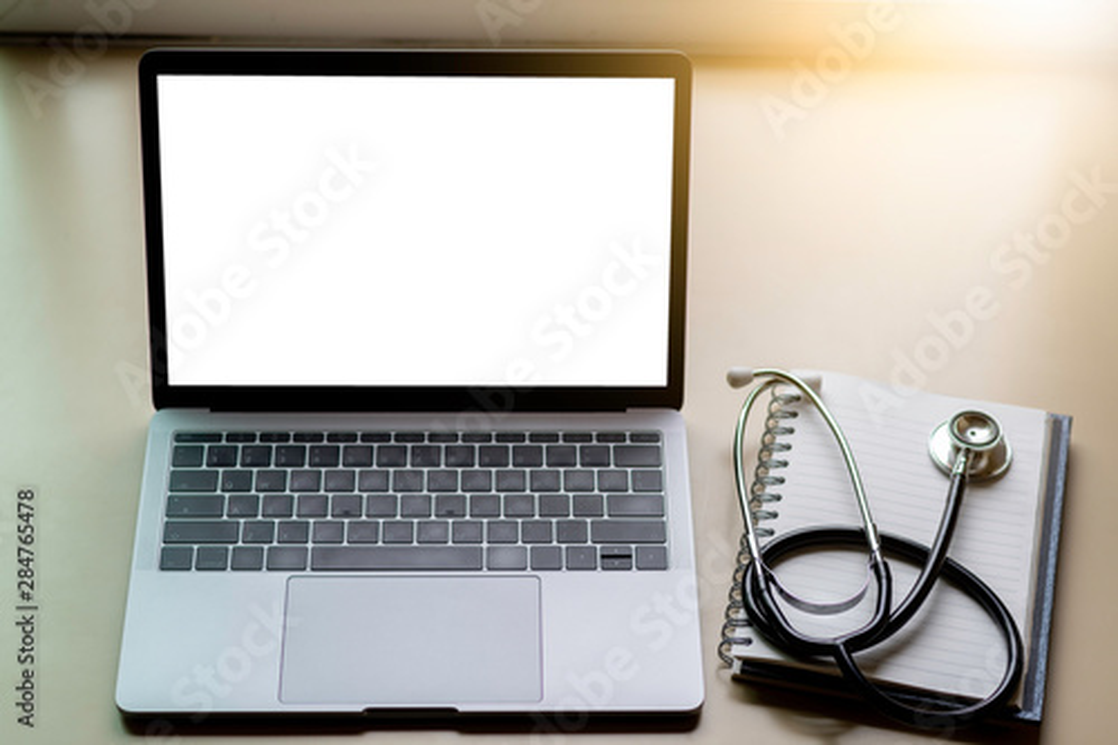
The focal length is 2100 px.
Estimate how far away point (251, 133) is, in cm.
116.2
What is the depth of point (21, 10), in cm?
138.6
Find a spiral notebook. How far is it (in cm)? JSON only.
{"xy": [913, 513], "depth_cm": 114.6}
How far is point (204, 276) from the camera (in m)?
1.171
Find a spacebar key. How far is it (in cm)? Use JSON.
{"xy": [396, 558], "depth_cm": 112.9}
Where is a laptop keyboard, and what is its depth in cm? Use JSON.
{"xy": [414, 500], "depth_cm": 115.1}
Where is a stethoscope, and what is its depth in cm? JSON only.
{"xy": [759, 580], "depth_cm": 110.6}
